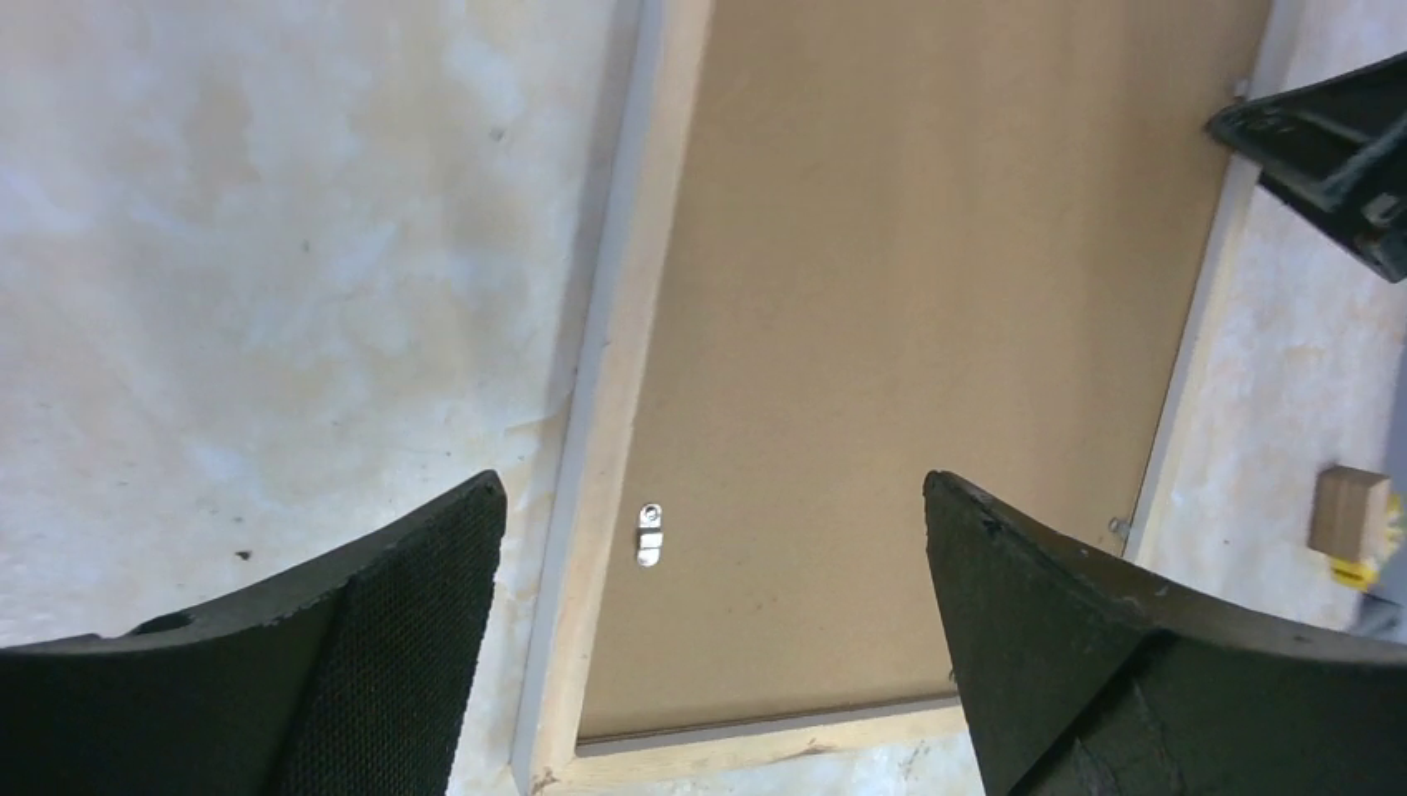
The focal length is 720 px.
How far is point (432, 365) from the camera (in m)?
0.22
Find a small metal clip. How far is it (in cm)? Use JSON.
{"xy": [649, 536], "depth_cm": 26.6}
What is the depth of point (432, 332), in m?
0.22
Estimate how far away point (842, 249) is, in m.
0.28
